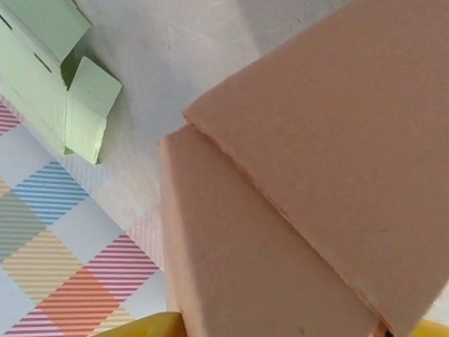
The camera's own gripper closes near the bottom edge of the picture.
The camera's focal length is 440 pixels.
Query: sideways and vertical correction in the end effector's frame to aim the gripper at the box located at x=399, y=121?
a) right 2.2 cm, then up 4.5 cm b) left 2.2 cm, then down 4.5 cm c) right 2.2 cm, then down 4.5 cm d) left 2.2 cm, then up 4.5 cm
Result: a) right 2.2 cm, then up 4.5 cm
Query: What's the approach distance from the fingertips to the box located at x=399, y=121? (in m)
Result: 0.008 m
